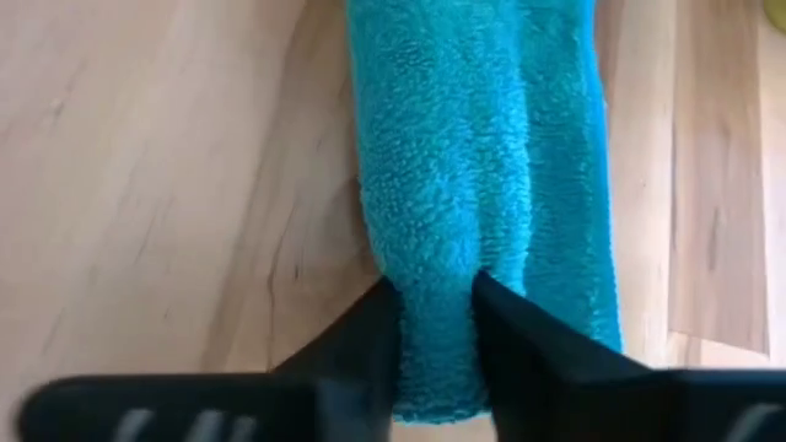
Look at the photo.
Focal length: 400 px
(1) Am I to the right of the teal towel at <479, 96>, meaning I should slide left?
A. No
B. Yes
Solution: A
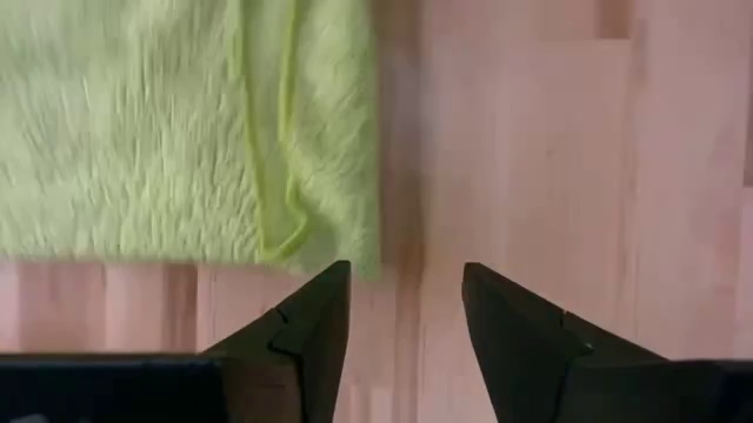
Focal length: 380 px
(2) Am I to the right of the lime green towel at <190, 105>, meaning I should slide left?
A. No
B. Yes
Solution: B
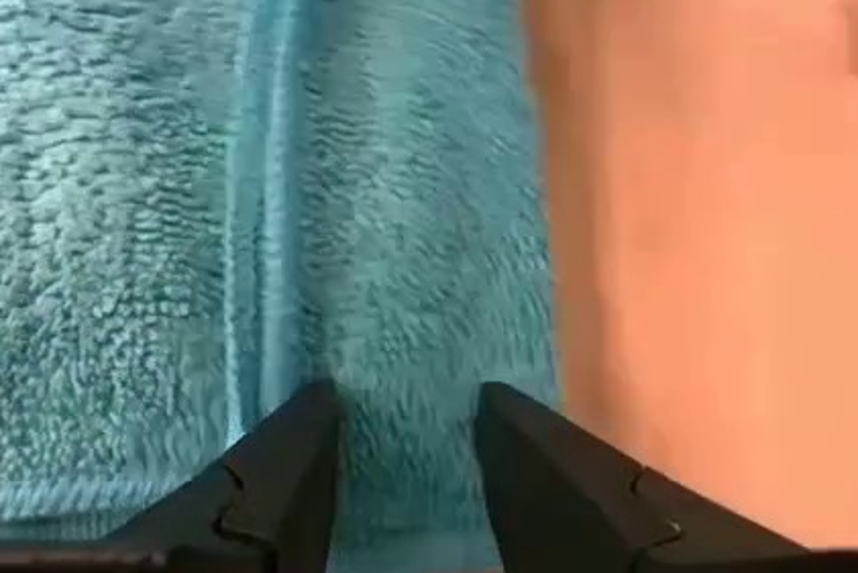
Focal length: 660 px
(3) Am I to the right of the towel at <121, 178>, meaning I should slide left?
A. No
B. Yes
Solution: B
